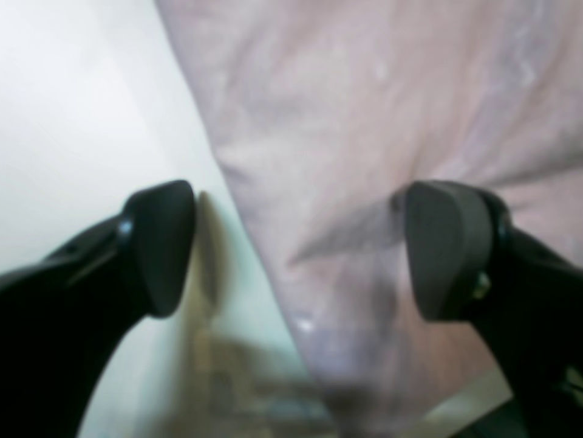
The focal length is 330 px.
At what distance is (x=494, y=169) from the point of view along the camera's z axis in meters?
0.124

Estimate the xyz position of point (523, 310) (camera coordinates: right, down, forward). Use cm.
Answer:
(4.7, 1.9, 6.4)

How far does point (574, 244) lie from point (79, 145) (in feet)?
0.573

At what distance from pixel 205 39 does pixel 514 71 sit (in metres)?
0.118

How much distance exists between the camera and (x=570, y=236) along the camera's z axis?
110 millimetres

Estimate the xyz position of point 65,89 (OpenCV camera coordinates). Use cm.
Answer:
(-7.6, -4.4, 11.4)

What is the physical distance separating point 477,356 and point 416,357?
0.079ft

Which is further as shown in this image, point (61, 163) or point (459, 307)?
point (61, 163)

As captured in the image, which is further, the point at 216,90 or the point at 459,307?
the point at 216,90

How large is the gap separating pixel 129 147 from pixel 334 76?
78mm

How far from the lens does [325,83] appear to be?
0.120 metres

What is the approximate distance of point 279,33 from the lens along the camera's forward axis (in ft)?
0.374

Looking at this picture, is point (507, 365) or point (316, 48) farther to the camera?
point (316, 48)

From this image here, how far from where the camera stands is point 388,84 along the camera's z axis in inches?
4.89

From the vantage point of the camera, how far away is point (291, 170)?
11.8cm

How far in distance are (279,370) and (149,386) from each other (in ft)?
0.164

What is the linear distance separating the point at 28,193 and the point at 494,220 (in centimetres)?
14.2

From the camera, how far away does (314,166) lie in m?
0.118

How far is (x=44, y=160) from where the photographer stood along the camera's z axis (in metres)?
0.116

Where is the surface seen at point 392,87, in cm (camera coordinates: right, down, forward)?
(3.8, -5.0, 12.4)

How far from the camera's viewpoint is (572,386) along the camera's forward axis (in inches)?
2.19
